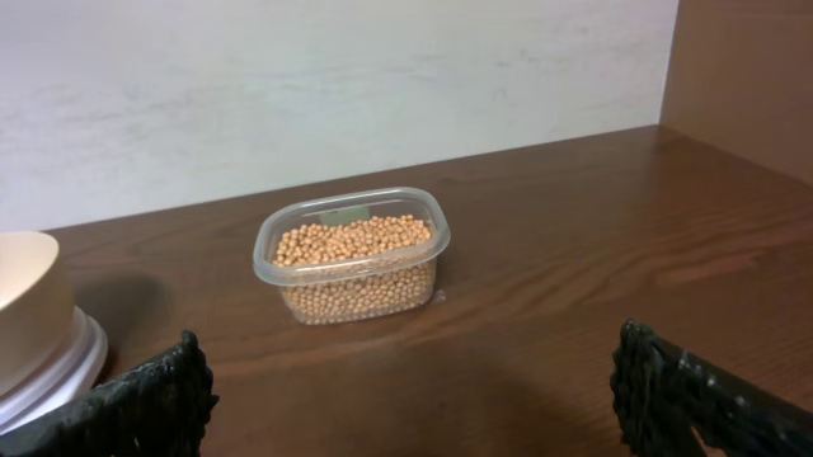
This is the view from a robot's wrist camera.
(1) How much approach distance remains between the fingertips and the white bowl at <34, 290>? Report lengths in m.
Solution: Approx. 0.154 m.
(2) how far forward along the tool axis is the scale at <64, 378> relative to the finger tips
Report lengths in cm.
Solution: Approx. 14.9 cm.
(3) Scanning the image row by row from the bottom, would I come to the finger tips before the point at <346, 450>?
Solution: No.
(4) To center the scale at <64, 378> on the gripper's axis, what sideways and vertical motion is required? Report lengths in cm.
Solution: Left 24.6 cm / down 15.2 cm.
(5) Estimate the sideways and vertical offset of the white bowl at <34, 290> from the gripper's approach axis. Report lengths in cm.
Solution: Left 24.4 cm / down 7.9 cm.
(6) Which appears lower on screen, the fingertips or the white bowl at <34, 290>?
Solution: The fingertips.
